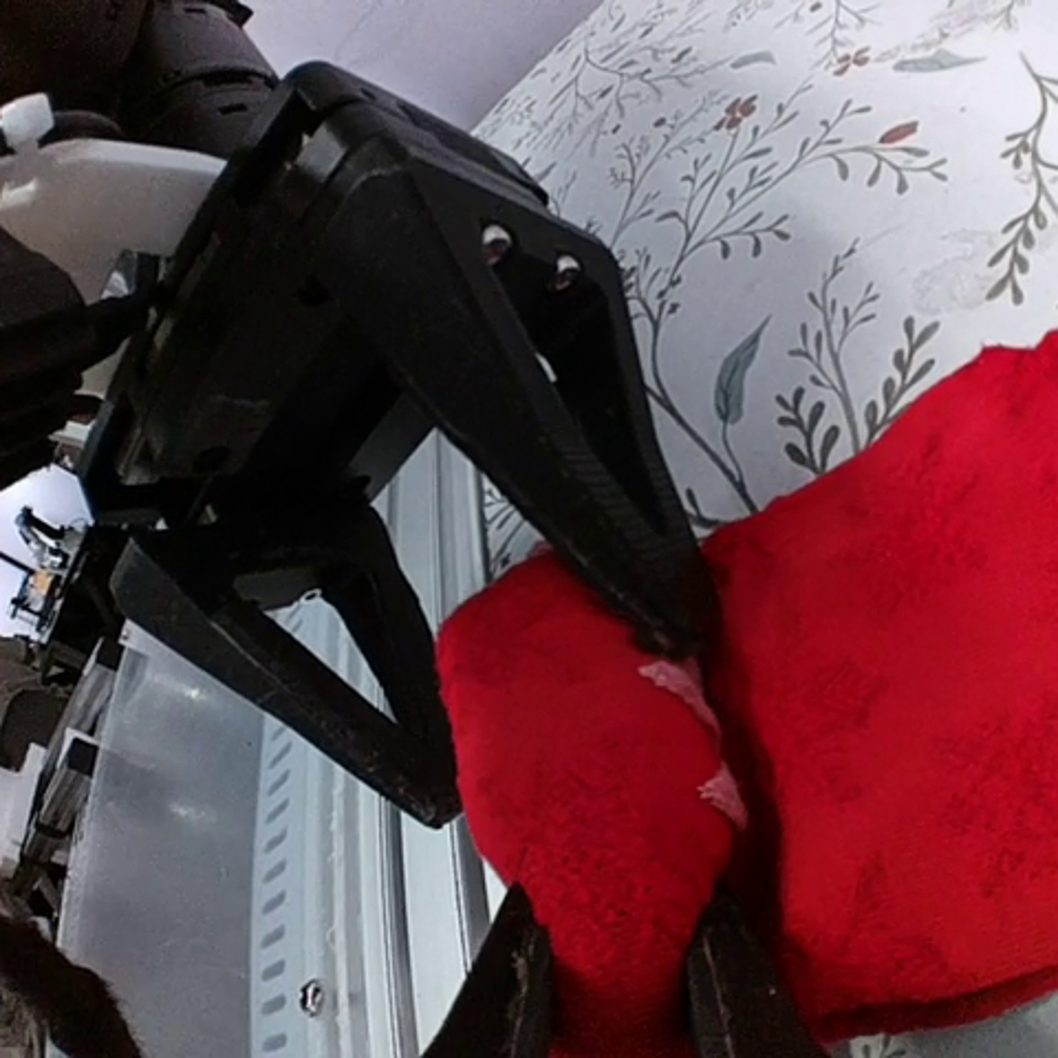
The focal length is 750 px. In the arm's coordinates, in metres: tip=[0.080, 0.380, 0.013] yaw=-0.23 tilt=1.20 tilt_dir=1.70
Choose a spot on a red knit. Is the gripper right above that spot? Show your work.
Red knit: pixel (1012, 660)
Going straight down, the gripper lands at: (704, 913)
Gap right in the image ≈ 0.055 m
Gap up in the image ≈ 0.022 m
Image right, in the arm's axes = (cos(yaw), sin(yaw)) = (cos(-0.23), sin(-0.23)) = (0.974, -0.228)
Image up, in the arm's axes = (-sin(yaw), cos(yaw)) = (0.228, 0.974)
Move = gap right * image right + gap up * image up = 0.055 * (0.974, -0.228) + 0.022 * (0.228, 0.974) = (0.059, 0.009) m
New position = tip + move = (0.080, 0.380) + (0.059, 0.009) = (0.139, 0.389) m
Distance to move = sqrt(0.059^2 + 0.009^2) = 0.060 m
Lined up (within 0.02 m)? 0.060 >= 0.02, so no
